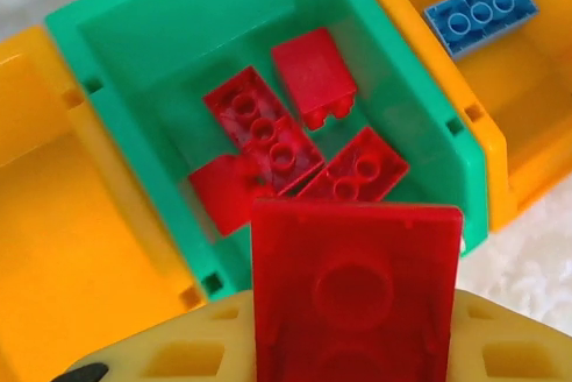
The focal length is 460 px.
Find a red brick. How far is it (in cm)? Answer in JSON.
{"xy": [355, 273], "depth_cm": 6.1}
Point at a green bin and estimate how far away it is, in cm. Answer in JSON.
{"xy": [158, 18], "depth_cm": 20.5}
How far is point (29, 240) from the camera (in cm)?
23.2
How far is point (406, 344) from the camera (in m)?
0.067
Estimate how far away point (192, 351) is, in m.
0.067
